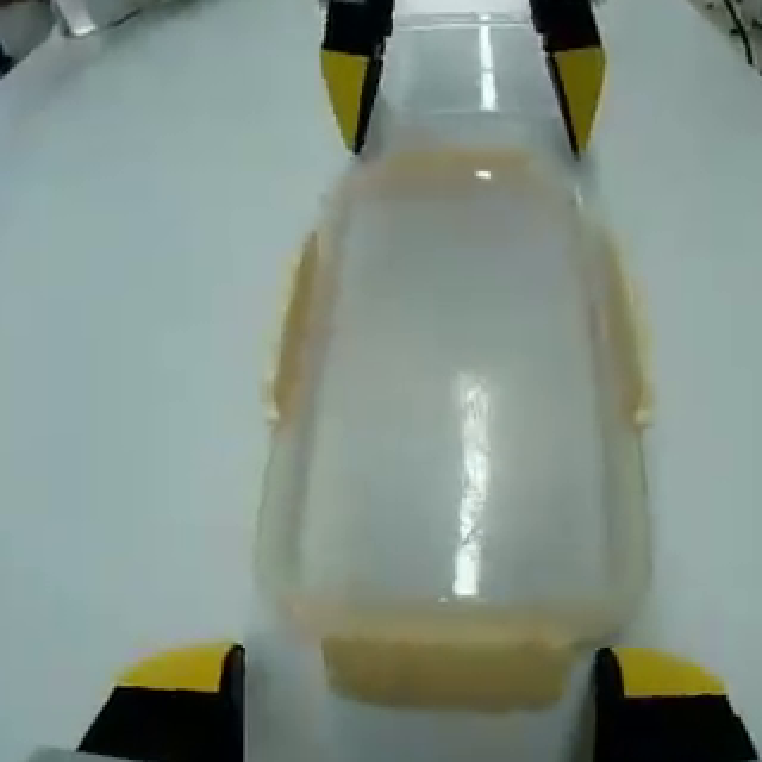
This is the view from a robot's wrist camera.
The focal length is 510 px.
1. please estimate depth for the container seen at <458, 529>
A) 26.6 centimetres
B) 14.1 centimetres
B) 14.1 centimetres
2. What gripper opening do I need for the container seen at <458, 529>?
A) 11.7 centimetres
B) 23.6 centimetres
A) 11.7 centimetres
